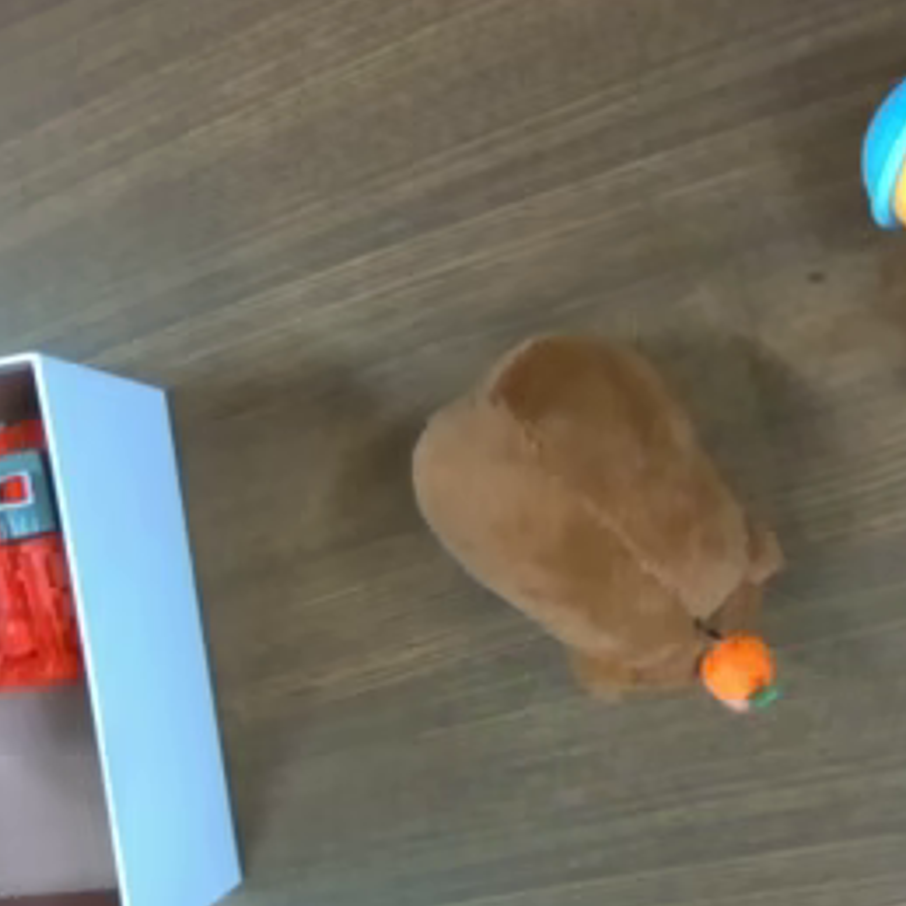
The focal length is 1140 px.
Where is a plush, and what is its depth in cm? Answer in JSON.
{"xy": [578, 508], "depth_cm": 31.3}
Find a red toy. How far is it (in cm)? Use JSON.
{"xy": [5, 533], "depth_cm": 37.4}
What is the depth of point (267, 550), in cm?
42.5
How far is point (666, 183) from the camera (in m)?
0.385
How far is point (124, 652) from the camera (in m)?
0.370
